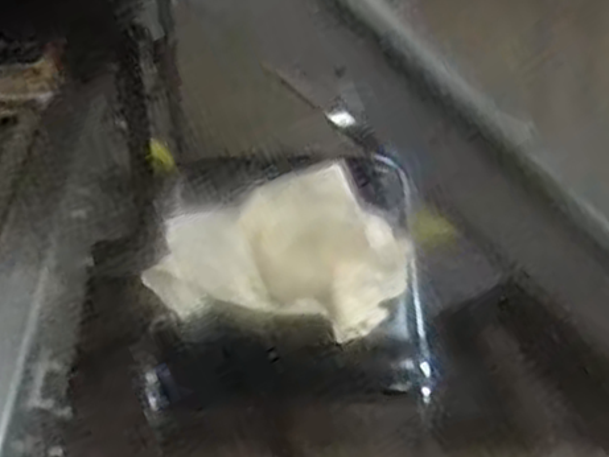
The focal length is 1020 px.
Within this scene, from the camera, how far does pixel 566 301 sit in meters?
1.784

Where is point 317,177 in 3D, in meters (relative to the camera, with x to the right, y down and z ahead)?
(0.018, -0.067, 1.350)

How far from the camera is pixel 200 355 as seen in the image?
1563 millimetres

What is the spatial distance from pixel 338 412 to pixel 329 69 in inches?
21.08

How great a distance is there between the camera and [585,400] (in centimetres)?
183.0

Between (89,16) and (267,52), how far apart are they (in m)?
0.267

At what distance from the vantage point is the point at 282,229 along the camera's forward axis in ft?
4.376

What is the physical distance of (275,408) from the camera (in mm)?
1587

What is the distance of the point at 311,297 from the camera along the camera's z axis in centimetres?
127.4

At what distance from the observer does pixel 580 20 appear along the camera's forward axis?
137.8 centimetres

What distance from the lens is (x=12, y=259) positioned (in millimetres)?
921

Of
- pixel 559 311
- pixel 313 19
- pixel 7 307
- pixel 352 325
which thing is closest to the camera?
pixel 7 307

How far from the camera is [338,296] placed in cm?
126.2

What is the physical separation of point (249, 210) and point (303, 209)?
0.075m

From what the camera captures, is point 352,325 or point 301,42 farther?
point 301,42

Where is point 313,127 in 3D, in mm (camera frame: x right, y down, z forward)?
(14, -149, 1511)

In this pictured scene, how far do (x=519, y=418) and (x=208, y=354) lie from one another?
63.1 centimetres

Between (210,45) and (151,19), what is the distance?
96 mm

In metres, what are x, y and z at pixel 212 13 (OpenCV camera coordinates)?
(-0.134, -0.311, 1.498)

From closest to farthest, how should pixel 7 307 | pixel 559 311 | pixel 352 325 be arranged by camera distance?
pixel 7 307 < pixel 352 325 < pixel 559 311

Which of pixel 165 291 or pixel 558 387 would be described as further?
pixel 558 387

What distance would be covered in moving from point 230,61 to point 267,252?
1.153ft

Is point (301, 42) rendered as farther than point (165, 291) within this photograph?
Yes
